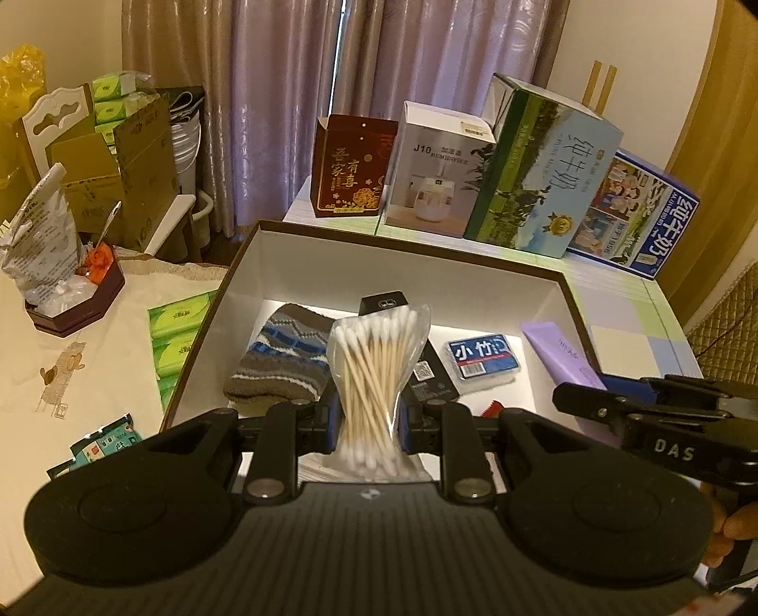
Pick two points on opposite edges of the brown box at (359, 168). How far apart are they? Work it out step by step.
Real size ≈ 11.3 cm
Opposite edges: (312, 164), (386, 171)
Apparent size = √((386 − 312)² + (171 − 164)²) = 74 px
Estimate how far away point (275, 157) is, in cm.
144.2
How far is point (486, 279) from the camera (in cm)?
37.0
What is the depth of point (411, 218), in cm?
55.4
